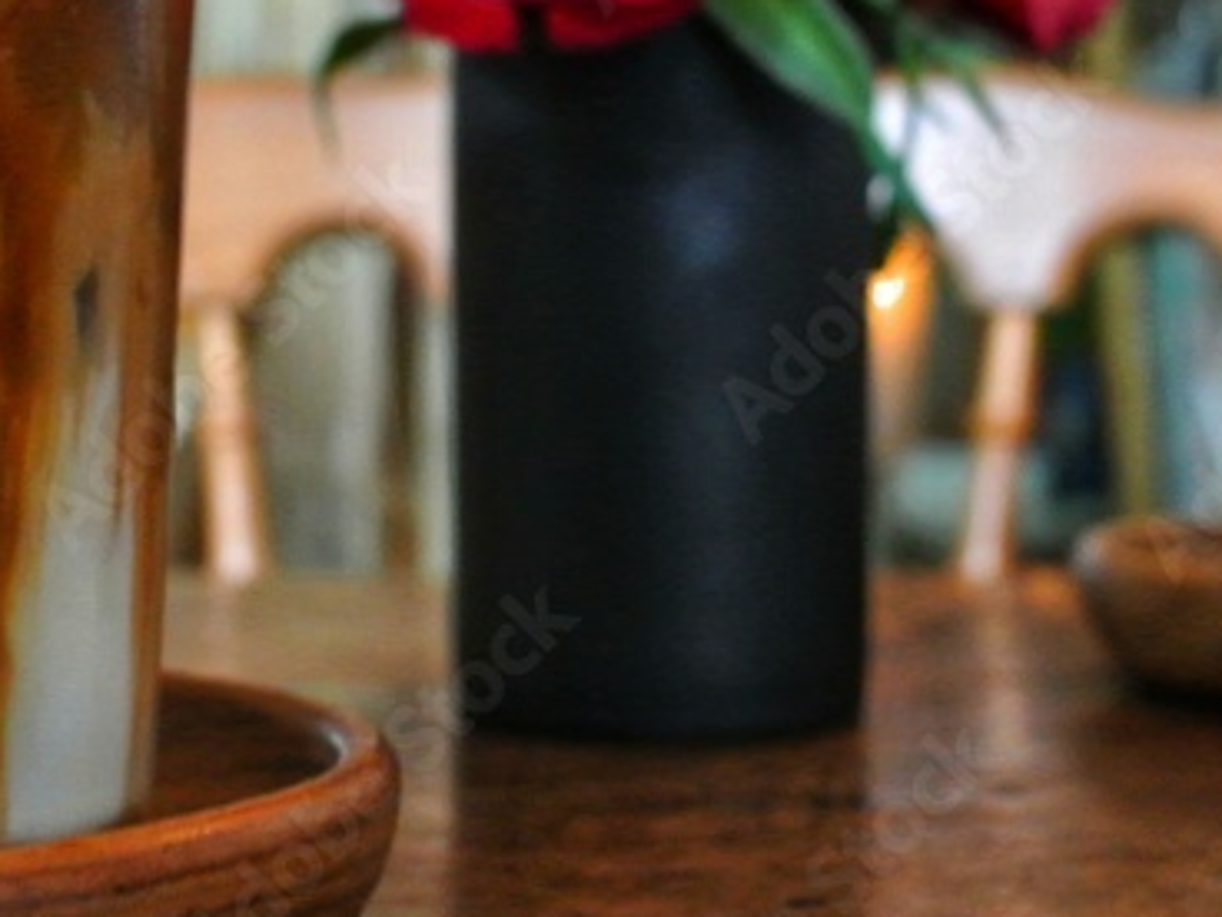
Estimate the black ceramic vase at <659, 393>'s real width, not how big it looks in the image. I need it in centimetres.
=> 5.9 centimetres
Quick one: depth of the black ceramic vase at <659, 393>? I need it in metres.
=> 0.436 metres
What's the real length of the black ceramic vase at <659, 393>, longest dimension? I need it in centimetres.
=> 10.1 centimetres
